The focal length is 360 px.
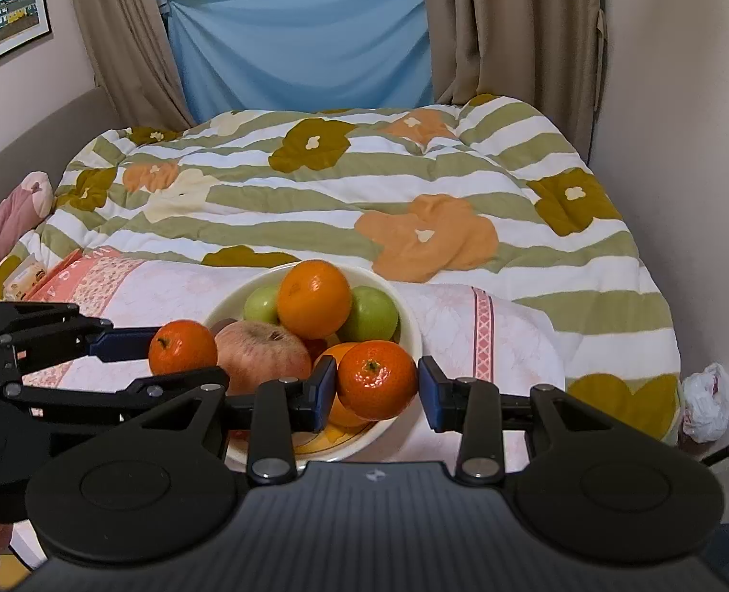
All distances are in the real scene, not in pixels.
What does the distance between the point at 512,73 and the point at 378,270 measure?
2.783 feet

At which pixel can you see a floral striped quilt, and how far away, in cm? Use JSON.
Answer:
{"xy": [321, 215], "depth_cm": 73.1}

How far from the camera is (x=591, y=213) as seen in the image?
60.5 centimetres

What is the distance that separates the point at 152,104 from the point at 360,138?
45.83 inches

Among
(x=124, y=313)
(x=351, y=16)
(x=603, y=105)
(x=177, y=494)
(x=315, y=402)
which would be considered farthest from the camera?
(x=351, y=16)

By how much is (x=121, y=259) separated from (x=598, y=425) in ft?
1.901

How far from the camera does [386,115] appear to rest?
1.111 m

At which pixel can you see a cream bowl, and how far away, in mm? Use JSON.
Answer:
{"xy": [408, 320], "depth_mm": 280}

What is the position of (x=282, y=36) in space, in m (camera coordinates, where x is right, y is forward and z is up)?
(-0.341, 1.138, 1.042)

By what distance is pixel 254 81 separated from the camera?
129.3cm

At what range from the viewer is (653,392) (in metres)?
0.380

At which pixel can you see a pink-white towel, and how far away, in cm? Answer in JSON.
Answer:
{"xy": [503, 340], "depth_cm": 29.0}

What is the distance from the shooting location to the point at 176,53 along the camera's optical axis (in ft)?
3.914

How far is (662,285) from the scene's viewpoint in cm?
70.0

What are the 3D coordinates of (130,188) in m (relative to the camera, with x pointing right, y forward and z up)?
(-0.760, 0.937, 0.337)

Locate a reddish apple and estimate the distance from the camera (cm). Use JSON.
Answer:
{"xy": [264, 354], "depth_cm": 21.0}

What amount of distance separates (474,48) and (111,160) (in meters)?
1.348

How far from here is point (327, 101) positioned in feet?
4.367

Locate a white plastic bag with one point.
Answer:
[707, 402]

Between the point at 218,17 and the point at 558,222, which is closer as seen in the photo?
the point at 558,222

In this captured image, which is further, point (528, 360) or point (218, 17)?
point (218, 17)

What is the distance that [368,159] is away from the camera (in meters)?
0.790
